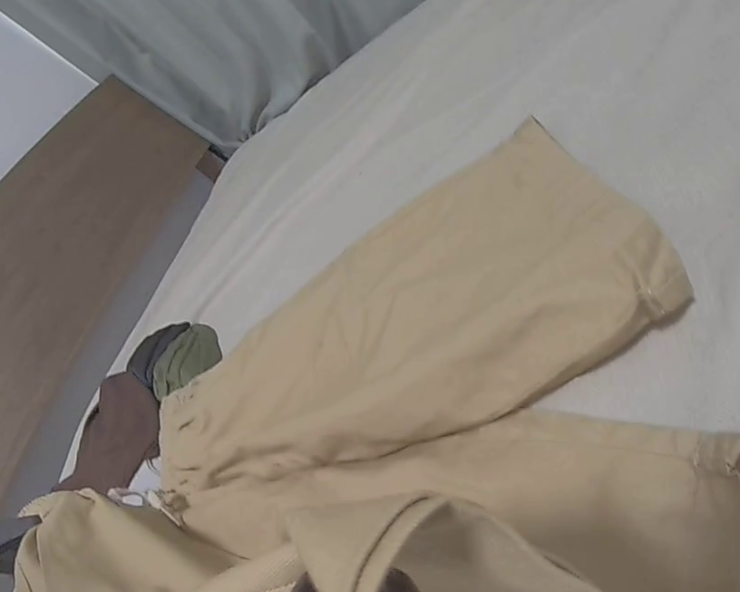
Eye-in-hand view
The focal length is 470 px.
Determine whether the spot at <696, 103> is positioned at a distance of less than 52 cm from the camera. Return a boolean.
true
What is the depth value of the spot at <120, 452>?
about 51.0 cm
Let me know whether the spot at <229, 47> is farther from the camera than 200 cm. Return a boolean.
false
what is distance of the spot at <106, 429> to the camera
about 57.3 cm
What's the z-distance of the spot at <243, 112> from the camera?
about 134.5 cm
How far is the spot at <255, 98> from where the picture was taken?
about 130.5 cm
